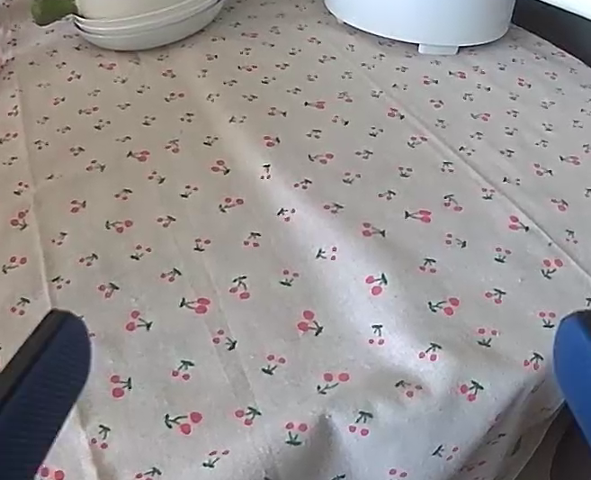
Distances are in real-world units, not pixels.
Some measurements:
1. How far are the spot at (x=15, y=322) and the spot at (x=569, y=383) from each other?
Around 294mm
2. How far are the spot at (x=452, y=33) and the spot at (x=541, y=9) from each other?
Around 289mm
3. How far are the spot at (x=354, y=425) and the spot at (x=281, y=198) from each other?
Around 170mm
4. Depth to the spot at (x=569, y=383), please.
Around 102mm
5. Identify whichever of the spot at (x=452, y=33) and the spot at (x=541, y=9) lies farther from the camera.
The spot at (x=541, y=9)
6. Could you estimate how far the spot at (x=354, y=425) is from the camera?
Around 253mm
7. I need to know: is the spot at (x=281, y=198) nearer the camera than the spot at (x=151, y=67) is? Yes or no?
Yes
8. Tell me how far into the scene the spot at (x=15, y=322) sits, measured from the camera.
Around 295mm
